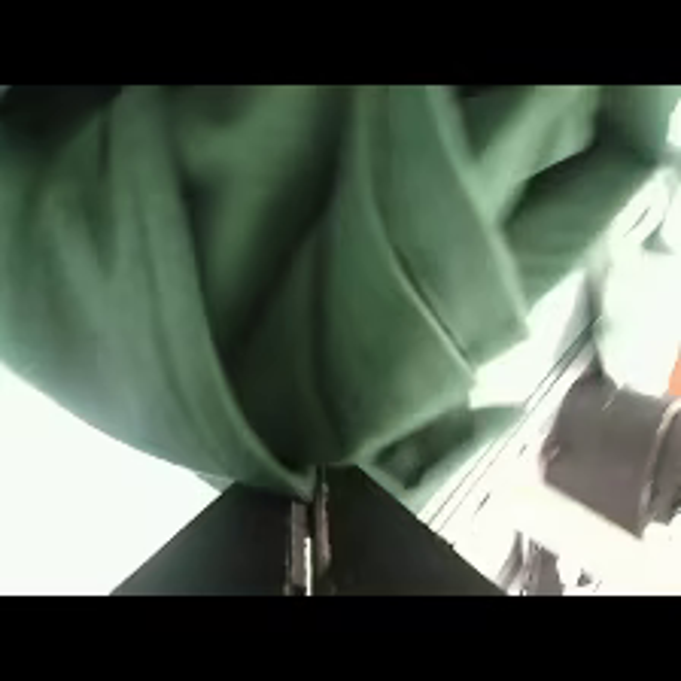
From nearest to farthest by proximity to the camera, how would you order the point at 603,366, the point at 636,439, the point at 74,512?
1. the point at 74,512
2. the point at 636,439
3. the point at 603,366

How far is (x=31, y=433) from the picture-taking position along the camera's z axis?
20.5 centimetres

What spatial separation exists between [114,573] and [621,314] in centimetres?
43.3

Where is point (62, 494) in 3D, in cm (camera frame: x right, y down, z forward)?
(-7.6, 4.2, 21.7)

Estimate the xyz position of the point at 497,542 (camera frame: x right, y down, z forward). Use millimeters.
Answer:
(126, 134, 514)

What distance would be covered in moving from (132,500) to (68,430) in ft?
0.122

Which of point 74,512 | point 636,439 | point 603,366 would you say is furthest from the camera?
point 603,366

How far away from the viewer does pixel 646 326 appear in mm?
565

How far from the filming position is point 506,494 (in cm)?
50.0

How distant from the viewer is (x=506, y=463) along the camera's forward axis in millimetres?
488

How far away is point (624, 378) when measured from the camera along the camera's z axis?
1.823 ft

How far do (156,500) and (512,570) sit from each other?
382mm

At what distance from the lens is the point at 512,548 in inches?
21.37

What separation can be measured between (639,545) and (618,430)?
3.00 inches

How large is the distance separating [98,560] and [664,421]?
382 millimetres

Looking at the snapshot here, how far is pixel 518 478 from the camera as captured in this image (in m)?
0.509

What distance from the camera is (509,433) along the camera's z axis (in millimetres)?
482

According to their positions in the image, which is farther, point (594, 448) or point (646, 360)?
point (646, 360)

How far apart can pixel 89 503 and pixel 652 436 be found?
0.378m

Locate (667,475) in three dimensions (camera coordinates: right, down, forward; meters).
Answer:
(0.223, 0.079, 0.466)

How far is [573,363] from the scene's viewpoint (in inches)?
21.12

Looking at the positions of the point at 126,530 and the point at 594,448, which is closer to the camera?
the point at 126,530

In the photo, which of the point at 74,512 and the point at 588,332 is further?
the point at 588,332
